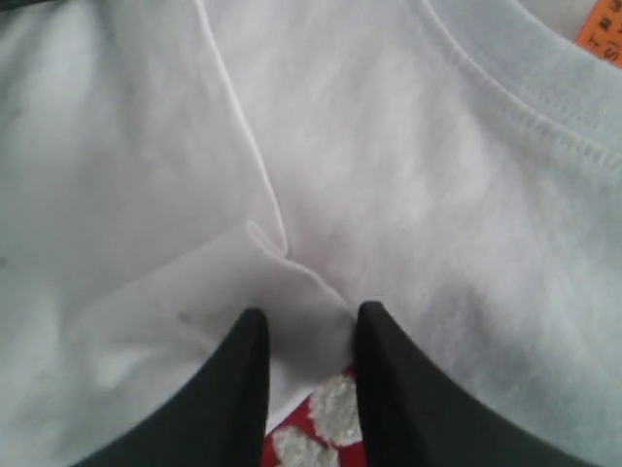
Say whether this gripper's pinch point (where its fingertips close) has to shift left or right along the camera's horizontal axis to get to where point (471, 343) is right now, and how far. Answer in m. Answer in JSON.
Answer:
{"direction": "right", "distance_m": 0.038}

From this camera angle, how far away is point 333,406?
0.126 m

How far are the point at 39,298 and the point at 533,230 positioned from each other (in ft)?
0.453

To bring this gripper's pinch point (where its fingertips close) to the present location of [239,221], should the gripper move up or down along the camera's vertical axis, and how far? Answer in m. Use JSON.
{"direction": "up", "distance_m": 0.032}

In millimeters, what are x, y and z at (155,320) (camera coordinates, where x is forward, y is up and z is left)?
(133, -29, 43)

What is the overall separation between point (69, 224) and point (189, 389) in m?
0.090

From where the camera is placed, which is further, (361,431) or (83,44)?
(83,44)

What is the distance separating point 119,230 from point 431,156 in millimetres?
94

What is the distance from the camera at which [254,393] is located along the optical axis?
9.5 cm

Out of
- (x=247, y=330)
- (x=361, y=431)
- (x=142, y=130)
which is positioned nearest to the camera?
(x=247, y=330)

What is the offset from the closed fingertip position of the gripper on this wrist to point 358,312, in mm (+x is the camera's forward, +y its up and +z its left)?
(-1, 9, -10)

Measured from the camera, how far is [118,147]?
149mm

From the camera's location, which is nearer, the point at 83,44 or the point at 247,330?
the point at 247,330

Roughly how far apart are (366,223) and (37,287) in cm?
10.0

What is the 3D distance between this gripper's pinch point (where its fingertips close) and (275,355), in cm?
1.3

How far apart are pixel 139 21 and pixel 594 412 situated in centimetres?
16.3

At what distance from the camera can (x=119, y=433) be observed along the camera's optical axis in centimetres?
13.2

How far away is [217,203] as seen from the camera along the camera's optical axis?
0.139 metres

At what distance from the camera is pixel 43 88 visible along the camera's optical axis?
0.156 m

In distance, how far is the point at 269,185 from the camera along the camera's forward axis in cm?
13.5

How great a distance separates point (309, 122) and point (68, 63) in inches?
3.31

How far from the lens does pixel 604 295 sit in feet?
0.367

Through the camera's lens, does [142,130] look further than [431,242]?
Yes

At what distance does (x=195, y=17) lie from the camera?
146 millimetres

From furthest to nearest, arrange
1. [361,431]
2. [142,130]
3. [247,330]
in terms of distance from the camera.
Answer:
1. [142,130]
2. [361,431]
3. [247,330]

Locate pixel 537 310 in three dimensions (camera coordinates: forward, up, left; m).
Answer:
(0.115, -0.023, -0.054)

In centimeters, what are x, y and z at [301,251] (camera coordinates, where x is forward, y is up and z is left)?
(13.2, -1.0, 0.2)
